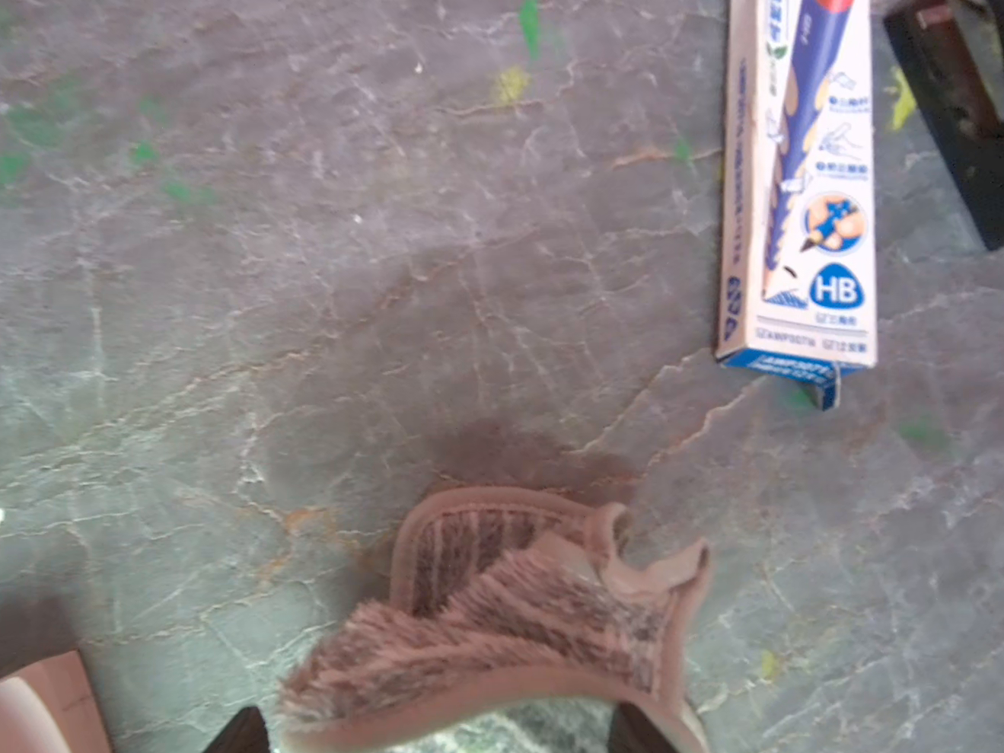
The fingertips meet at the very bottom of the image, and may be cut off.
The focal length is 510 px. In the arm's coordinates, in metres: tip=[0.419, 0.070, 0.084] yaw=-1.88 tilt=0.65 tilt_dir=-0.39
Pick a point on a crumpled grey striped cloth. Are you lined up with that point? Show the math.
Crumpled grey striped cloth: pixel (489, 633)
Going straight down, the gripper lands at: (433, 711)
Error right in the picture ≈ 0.014 m
Error up in the picture ≈ 0.014 m
Picture right, in the arm's axes = (cos(yaw), sin(yaw)) = (cos(-1.88), sin(-1.88)) = (-0.304, -0.953)
Picture up, in the arm's axes = (-sin(yaw), cos(yaw)) = (0.953, -0.304)
Move = error right × picture right + error up × picture up = 0.014 × (-0.304, -0.953) + 0.014 × (0.953, -0.304) = (0.009, -0.018) m
Target = tip + move = (0.419, 0.070) + (0.009, -0.018) = (0.428, 0.052) m
Length of the move = √(0.009² + (-0.018)²) = 0.02012 m
Lined up (within 0.02 m)? 0.02012 ≥ 0.02, so no
